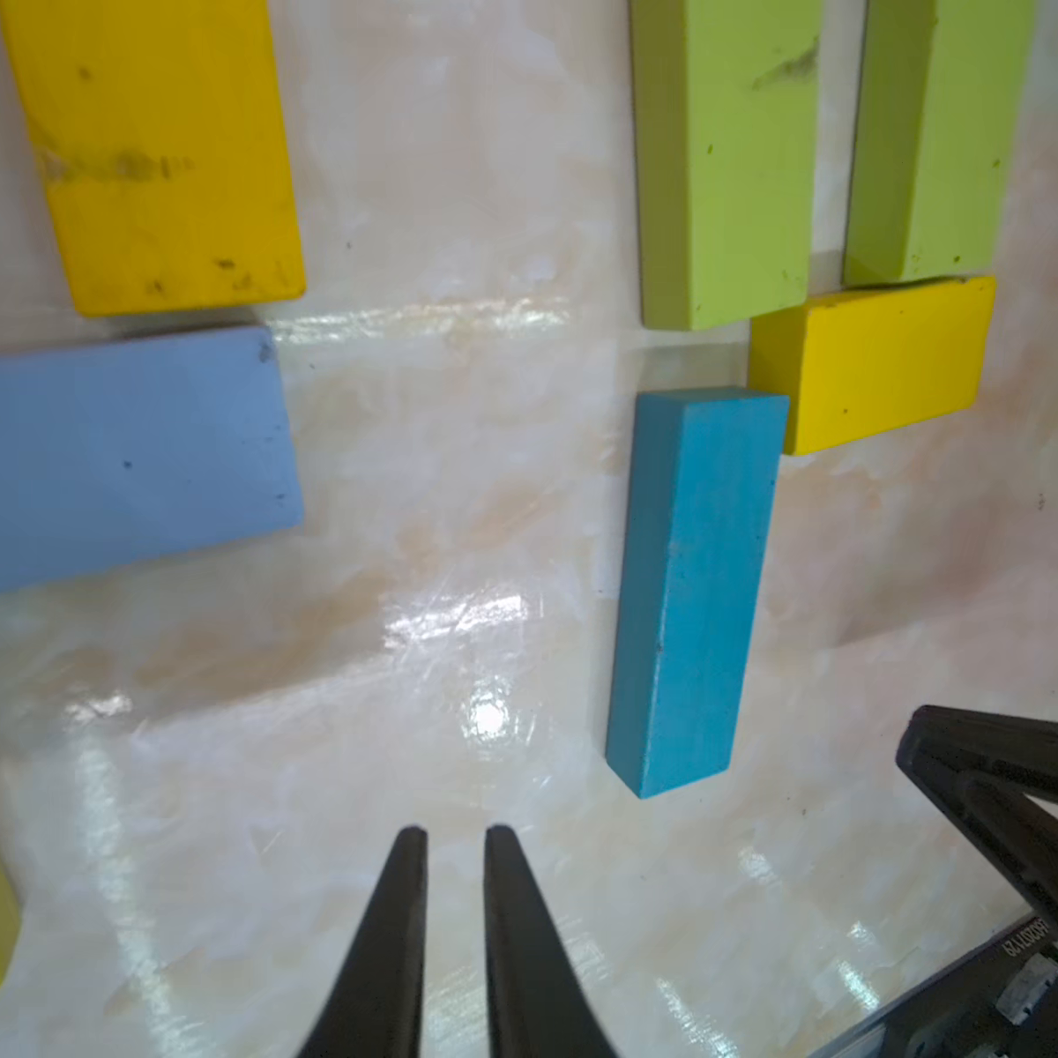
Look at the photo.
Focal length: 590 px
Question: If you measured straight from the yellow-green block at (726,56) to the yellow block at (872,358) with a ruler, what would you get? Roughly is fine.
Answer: Around 3 inches, point to point.

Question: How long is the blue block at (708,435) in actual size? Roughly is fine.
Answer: Somewhere around 4 inches.

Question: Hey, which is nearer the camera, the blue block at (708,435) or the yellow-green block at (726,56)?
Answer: The yellow-green block is closer.

